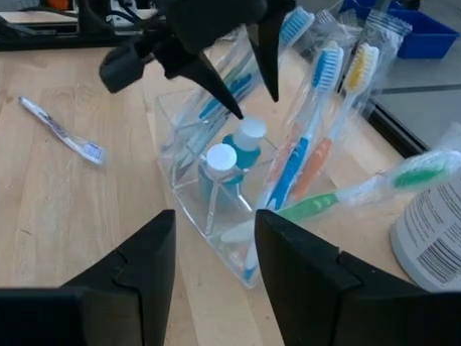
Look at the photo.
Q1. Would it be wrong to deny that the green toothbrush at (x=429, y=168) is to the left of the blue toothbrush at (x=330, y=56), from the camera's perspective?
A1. no

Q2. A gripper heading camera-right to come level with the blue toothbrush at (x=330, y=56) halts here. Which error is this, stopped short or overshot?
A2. stopped short

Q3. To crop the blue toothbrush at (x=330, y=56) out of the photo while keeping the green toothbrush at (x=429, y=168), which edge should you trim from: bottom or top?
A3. top

